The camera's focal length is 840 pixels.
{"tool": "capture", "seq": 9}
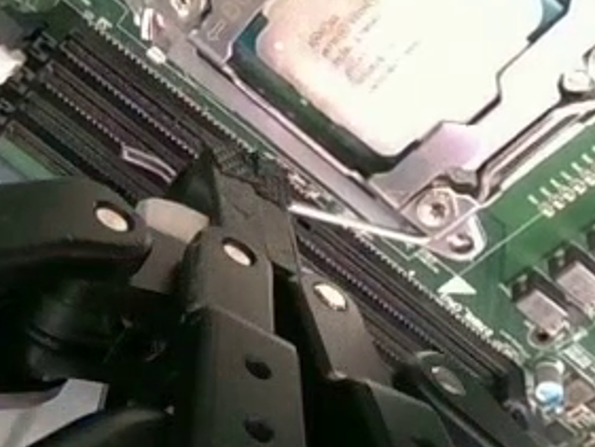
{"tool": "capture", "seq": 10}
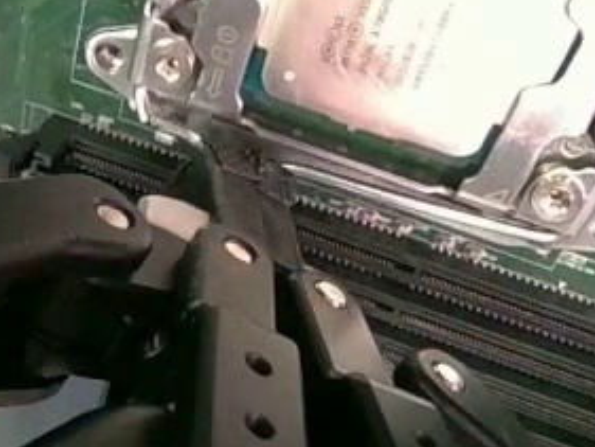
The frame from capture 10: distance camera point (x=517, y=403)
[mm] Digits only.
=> 177
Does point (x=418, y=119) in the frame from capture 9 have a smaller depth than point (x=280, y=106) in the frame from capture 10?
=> no
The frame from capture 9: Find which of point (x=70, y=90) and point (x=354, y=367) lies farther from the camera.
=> point (x=70, y=90)
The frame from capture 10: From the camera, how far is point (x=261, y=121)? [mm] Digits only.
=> 150
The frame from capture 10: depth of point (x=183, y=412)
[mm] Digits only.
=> 83
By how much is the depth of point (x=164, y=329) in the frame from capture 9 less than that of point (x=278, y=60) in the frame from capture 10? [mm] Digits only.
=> 34
